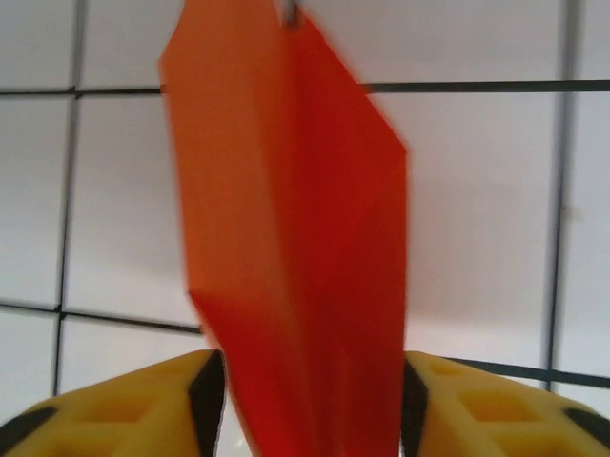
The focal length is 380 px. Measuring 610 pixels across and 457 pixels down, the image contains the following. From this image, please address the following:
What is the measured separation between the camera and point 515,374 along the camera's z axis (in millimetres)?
131

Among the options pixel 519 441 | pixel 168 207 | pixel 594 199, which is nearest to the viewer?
pixel 519 441

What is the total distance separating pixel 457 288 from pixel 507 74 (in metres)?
0.078

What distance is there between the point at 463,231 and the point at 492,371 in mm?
51

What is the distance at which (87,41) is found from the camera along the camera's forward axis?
0.554 feet

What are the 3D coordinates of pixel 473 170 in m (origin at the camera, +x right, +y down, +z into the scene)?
(0.061, -0.021, 0.134)

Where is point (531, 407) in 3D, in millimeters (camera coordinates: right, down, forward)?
(39, 31, 64)

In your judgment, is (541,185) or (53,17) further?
(53,17)

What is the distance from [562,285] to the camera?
0.128m

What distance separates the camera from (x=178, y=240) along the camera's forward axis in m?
0.158

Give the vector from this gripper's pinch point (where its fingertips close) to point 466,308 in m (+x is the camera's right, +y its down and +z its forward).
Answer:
(0.057, -0.006, 0.041)

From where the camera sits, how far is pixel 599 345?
12.5cm

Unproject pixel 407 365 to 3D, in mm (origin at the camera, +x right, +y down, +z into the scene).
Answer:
(23, 30, 84)

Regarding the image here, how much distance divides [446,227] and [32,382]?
0.638 feet

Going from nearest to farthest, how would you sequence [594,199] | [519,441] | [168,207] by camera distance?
[519,441], [594,199], [168,207]

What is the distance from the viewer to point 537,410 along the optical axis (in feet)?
0.208

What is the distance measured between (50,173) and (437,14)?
0.178m

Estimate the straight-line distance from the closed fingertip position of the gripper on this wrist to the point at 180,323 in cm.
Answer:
8.3

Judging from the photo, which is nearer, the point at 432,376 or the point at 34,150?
the point at 432,376

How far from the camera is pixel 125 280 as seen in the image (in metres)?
0.163

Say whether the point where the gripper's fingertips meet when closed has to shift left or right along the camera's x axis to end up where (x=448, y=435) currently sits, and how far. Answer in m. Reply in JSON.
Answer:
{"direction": "right", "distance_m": 0.023}

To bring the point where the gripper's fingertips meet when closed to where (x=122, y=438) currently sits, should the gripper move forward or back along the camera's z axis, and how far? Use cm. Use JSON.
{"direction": "back", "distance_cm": 3.7}

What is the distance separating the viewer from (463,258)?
135 mm

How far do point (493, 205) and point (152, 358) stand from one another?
0.487ft

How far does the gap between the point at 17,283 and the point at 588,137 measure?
24.3 cm

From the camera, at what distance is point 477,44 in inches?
5.29

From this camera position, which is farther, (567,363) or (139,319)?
(139,319)
